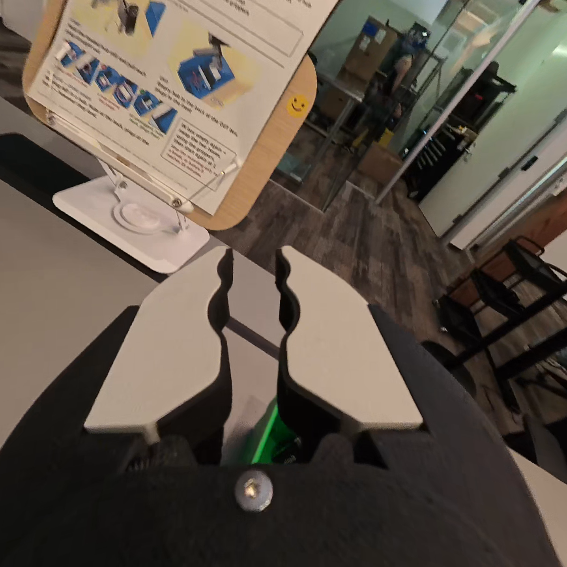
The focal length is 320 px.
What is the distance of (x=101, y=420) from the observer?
0.206 feet

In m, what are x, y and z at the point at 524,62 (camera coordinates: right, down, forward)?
(3.212, -3.013, 4.446)

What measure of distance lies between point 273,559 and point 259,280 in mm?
548

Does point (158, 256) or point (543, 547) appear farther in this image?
point (158, 256)

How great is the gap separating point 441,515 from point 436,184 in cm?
519.9

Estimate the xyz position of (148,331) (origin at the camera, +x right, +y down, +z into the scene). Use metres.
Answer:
(-0.037, 0.013, 0.084)

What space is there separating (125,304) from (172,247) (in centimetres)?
14.5

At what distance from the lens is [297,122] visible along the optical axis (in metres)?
0.368

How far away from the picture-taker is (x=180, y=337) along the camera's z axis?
0.083 m

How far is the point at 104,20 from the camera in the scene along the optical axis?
34.6cm

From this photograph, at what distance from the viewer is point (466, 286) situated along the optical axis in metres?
2.662

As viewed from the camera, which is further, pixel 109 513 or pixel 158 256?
pixel 158 256

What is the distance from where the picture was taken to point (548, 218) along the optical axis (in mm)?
2389

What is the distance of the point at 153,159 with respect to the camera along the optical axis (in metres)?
0.383

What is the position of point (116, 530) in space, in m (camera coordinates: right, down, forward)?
(-0.024, 0.035, 0.046)

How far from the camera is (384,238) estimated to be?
3.164 m

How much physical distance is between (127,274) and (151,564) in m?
0.458

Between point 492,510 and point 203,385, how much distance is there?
0.056m

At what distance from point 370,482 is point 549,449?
1.084m

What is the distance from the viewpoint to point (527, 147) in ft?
11.208
